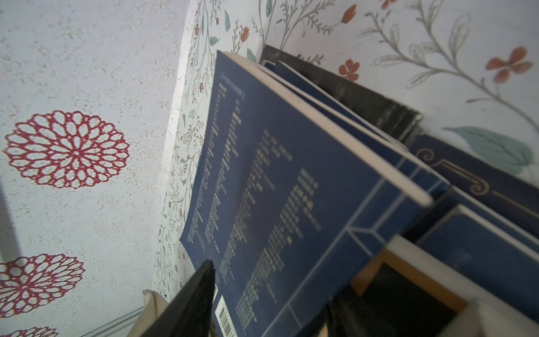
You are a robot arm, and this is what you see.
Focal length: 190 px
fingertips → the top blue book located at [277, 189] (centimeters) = 4.0
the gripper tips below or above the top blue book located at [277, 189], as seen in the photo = below
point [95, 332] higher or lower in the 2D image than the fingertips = lower
